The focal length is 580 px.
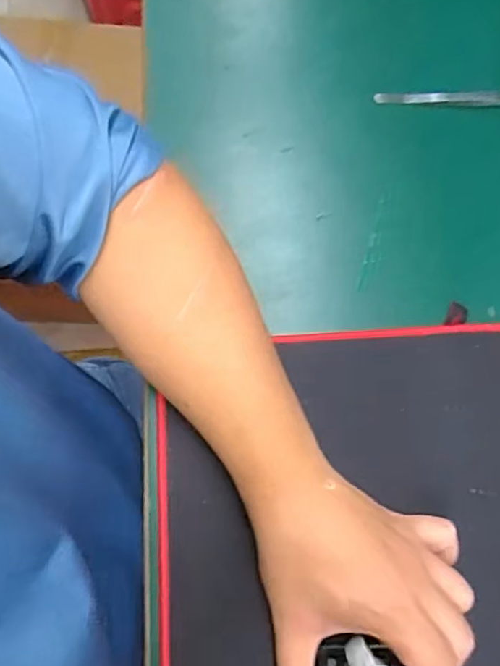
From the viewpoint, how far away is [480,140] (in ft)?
1.492

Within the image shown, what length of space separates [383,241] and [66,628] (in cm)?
32.2

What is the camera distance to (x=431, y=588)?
329 mm

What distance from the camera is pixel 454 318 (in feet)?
1.358

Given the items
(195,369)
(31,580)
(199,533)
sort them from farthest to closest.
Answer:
(199,533)
(195,369)
(31,580)

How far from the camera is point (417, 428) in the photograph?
39.8 cm

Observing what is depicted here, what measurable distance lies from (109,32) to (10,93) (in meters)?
0.634

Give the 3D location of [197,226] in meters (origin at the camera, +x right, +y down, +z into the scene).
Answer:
(-0.032, -0.066, 0.365)

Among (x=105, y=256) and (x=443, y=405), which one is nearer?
(x=105, y=256)

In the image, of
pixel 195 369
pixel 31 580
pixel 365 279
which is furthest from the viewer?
pixel 365 279

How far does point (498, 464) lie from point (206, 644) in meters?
0.223

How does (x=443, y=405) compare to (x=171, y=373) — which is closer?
(x=171, y=373)

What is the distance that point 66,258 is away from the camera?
1.132ft

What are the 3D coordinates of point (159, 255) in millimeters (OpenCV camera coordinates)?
(-54, -46, 353)

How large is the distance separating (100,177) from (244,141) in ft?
0.535

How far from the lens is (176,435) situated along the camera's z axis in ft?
1.268

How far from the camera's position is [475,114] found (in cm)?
46.0

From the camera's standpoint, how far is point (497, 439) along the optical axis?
1.289ft

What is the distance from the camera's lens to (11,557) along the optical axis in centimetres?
28.8

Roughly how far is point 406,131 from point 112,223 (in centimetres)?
25.4

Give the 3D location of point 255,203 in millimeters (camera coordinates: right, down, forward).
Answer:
(4, -99, 442)

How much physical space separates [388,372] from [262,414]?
0.371ft

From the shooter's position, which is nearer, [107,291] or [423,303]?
[107,291]
